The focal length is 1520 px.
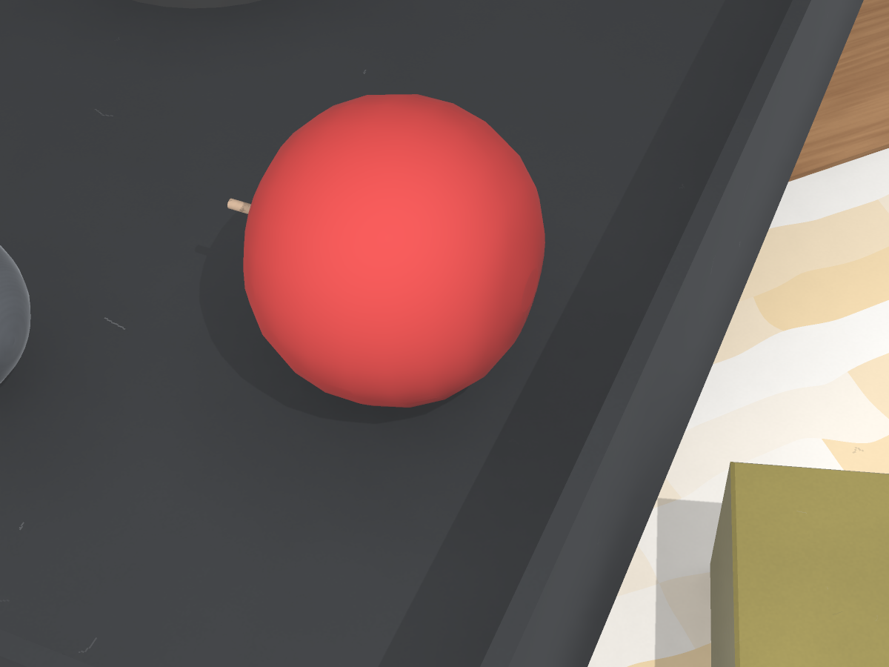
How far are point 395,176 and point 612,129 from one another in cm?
13.5

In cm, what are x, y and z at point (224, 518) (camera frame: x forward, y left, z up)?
(34.4, 5.0, -4.2)

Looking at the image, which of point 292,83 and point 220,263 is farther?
point 292,83

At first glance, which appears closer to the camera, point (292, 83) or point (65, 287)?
point (65, 287)

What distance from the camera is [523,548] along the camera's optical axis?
337mm

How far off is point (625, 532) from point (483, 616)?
1.43 inches

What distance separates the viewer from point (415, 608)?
32.7cm

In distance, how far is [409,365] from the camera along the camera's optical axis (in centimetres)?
32.7

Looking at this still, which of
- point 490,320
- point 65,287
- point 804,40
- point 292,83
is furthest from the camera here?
point 292,83

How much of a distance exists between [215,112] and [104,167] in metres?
0.038

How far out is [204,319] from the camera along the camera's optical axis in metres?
0.387

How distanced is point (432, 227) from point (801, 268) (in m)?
0.131

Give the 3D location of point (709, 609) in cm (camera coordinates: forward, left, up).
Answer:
(33.1, -5.8, -6.0)

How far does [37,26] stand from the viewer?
0.475 m

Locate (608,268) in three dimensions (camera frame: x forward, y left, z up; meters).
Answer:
(0.398, -0.043, 0.017)

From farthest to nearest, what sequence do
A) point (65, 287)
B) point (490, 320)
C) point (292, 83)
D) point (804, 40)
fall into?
1. point (292, 83)
2. point (65, 287)
3. point (804, 40)
4. point (490, 320)

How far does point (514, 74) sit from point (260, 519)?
175 mm

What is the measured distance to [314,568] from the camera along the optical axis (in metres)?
0.334

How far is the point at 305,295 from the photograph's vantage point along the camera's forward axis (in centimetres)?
32.2

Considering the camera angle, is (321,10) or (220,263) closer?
(220,263)

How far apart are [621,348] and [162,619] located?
130mm

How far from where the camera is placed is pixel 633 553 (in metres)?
0.337

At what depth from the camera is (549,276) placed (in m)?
0.396
